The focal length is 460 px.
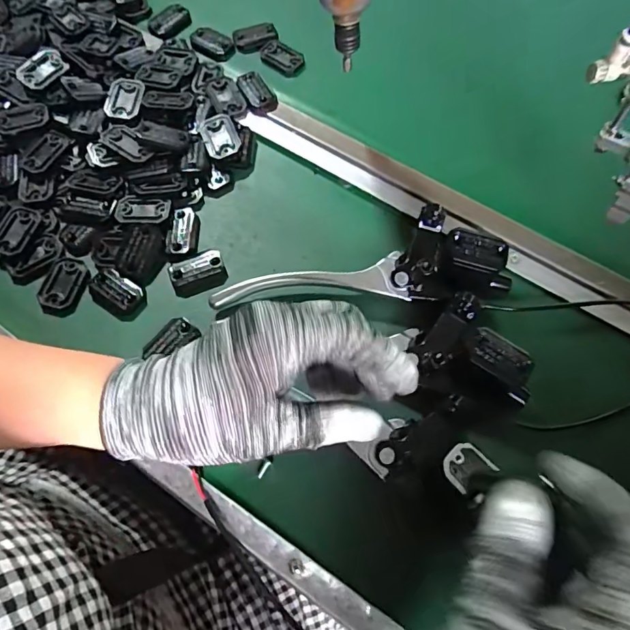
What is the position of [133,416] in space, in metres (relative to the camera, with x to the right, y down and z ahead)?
(-0.083, 0.046, 0.211)

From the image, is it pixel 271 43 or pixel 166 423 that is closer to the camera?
pixel 166 423

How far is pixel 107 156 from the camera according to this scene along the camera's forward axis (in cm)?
37.7

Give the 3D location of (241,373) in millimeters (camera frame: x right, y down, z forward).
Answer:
(-33, 26, 207)

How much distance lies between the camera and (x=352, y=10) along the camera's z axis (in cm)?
30.4

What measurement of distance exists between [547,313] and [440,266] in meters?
0.083

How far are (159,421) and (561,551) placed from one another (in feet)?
0.607

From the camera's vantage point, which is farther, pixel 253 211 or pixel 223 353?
pixel 253 211

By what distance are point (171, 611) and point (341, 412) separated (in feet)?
0.699

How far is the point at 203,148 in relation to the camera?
38.4 centimetres

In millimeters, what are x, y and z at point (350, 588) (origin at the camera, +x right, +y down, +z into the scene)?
(21, 164, 277)

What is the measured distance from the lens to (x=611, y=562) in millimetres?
167

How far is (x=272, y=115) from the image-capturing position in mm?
412

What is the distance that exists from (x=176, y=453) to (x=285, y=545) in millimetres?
115

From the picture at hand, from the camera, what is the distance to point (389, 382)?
229 mm

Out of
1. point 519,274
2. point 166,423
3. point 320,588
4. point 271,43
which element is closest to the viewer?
point 166,423

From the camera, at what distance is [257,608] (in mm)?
388

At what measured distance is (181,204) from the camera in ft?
1.237

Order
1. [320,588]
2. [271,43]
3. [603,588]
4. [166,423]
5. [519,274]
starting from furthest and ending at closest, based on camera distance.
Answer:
[271,43] → [519,274] → [320,588] → [166,423] → [603,588]

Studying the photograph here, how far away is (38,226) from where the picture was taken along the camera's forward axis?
1.195ft

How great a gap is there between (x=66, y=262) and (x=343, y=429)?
263mm

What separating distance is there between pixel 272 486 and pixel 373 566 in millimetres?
78

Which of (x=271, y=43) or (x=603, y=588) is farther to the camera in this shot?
(x=271, y=43)
